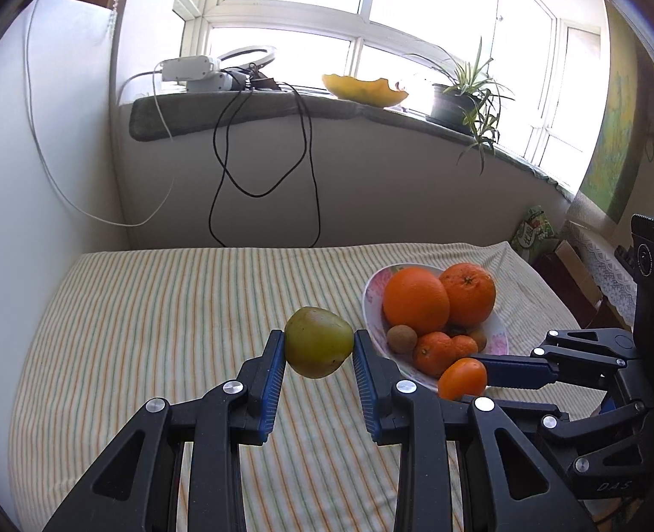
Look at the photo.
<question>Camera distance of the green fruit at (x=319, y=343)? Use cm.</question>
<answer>10.4</answer>
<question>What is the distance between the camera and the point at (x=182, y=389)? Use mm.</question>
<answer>174</answer>
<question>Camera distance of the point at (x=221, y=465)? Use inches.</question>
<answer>1.7</answer>
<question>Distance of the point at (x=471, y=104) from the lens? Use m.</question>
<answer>0.432</answer>
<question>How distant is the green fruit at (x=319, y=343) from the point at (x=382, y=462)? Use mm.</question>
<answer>135</answer>
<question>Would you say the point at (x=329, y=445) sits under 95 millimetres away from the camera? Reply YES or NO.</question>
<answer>NO</answer>
